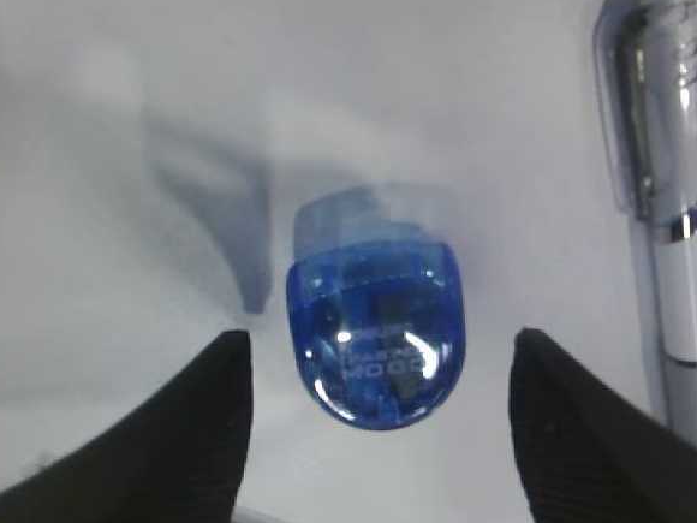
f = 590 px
Operator: left/right distance from the fingertips to the pen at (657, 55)
Robot: right 2.0 inches
Operator: From the fingertips, how far forward (along the gripper axis) is the pen?
Robot: roughly 0.5 inches
